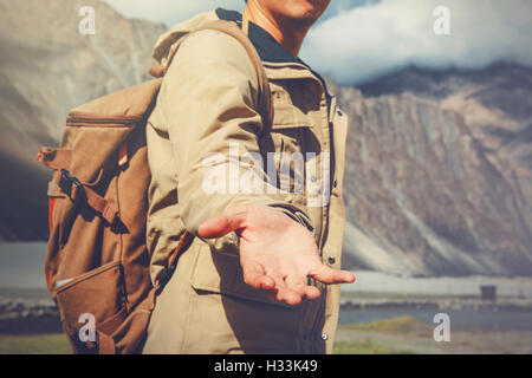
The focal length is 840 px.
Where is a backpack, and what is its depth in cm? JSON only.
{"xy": [110, 214], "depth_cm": 147.2}
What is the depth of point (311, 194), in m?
1.456
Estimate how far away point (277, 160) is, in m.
1.409
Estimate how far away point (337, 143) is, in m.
1.553
